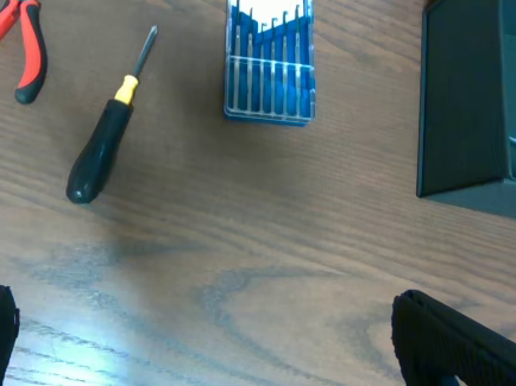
What forward distance along the gripper's axis separates the fingertips from the screwdriver at x=90, y=170? Measure in inches.
6.4 inches

The screwdriver at x=90, y=170, left or right of the fingertips, and how much? Measure in inches.
3.1 inches to the left

